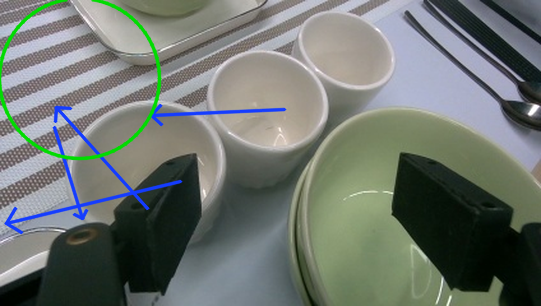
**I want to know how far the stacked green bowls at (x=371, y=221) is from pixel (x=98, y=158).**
About 15.0 cm apart.

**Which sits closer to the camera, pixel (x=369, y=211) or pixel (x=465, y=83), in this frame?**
Pixel (x=369, y=211), it seems.

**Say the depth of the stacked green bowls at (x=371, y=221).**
Approximately 16.7 cm.

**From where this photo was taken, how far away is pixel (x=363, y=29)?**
It's about 18.3 cm away.

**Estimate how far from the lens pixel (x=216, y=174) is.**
I'd estimate 12.3 cm.

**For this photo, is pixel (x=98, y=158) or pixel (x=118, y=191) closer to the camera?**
Pixel (x=98, y=158) is in front.

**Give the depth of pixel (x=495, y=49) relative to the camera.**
Its depth is about 30.1 cm.

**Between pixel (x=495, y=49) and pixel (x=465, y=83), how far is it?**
Just about 7.4 cm.

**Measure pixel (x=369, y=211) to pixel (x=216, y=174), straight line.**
It's about 10.0 cm.

